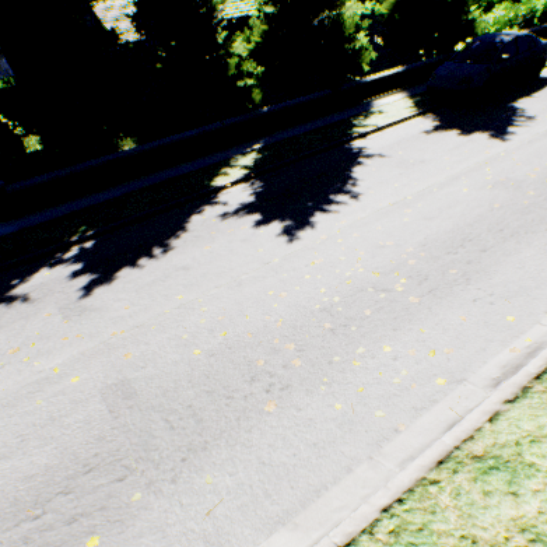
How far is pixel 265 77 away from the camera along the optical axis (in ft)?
57.0

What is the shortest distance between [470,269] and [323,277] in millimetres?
2176

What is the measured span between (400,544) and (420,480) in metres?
0.57

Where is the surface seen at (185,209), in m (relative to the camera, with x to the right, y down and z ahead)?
(-2.01, -1.47, 10.97)

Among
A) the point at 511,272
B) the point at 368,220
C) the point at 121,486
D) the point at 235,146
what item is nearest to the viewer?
the point at 121,486

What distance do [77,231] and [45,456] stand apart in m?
6.74

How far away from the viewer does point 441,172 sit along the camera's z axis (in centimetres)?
975

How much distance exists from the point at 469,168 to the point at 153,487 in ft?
28.9

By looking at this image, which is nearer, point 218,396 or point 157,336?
point 218,396

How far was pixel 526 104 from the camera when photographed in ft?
43.4

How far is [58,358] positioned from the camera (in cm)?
650

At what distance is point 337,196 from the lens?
9722 millimetres

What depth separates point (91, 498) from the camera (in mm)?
4297

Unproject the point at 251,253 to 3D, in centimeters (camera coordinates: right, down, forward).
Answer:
(-36, -32, 814)

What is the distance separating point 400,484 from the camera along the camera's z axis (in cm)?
355

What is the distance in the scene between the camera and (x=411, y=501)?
3397 millimetres

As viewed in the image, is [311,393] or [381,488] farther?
[311,393]

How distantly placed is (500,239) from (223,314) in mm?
4454

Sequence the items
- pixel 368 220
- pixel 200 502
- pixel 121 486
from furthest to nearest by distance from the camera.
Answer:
pixel 368 220, pixel 121 486, pixel 200 502

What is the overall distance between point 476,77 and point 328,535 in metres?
14.6

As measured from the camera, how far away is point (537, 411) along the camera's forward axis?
3833mm

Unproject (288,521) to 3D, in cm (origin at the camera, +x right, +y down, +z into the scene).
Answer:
(14, 209, 363)

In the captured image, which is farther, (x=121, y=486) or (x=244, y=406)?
(x=244, y=406)
